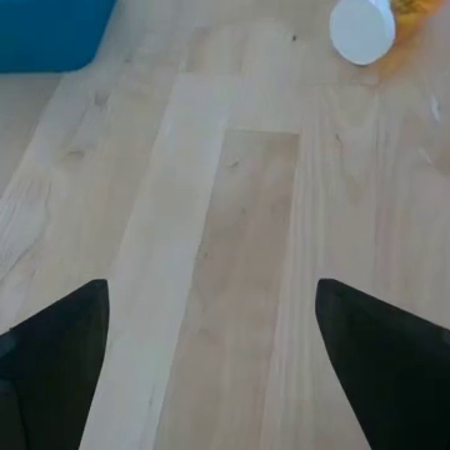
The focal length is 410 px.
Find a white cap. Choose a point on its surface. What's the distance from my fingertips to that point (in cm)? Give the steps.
Where the fingertips would meet: pixel (215, 299), depth ≈ 11.0 cm
White cap: pixel (376, 30), depth ≈ 25.1 cm
Forward = object depth - fingertip depth = 25.1 - 11.0 = 14.1 cm
Right of the fingertips ≈ 11.4 cm
Down from the fingertips ≈ -14.3 cm
Total distance = sqrt(forward^2 + right^2 + down^2) = sqrt(14.1^2 + 11.4^2 + (-14.3)^2) = 23.1 cm
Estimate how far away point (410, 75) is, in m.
0.266
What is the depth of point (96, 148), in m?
0.279
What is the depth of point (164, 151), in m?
0.268
